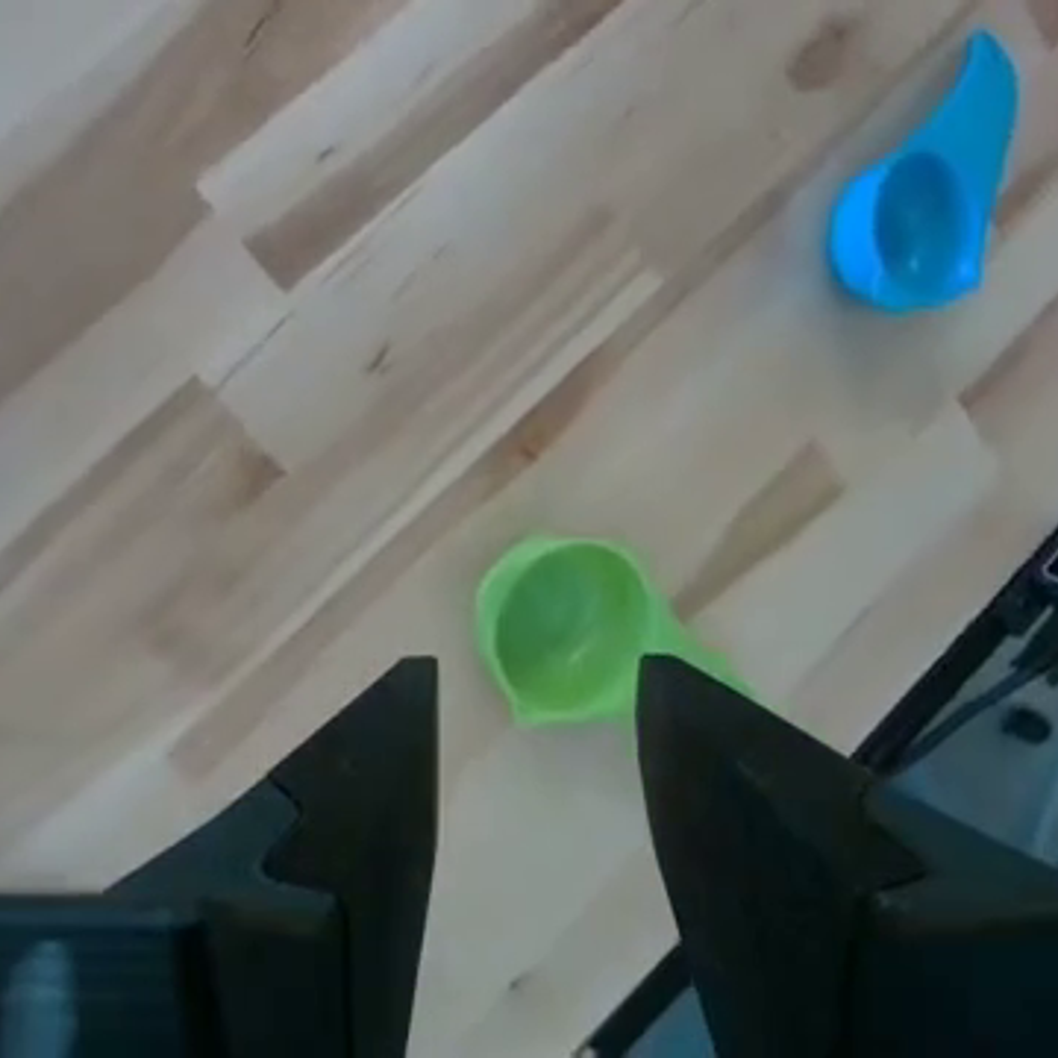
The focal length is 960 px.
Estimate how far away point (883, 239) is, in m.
0.364
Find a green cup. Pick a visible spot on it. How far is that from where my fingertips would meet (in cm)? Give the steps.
Where the fingertips would meet: pixel (549, 704), depth: about 11.0 cm
Green cup: pixel (577, 615), depth: about 36.4 cm
Ahead = object depth - fingertip depth = 36.4 - 11.0 = 25.4 cm
Right of the fingertips: about 3.4 cm
Down from the fingertips: about 1.0 cm
Distance = sqrt(ahead^2 + right^2 + down^2) = sqrt(25.4^2 + 3.4^2 + 1.0^2) = 25.6 cm
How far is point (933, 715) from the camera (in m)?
0.450
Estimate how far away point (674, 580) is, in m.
0.389
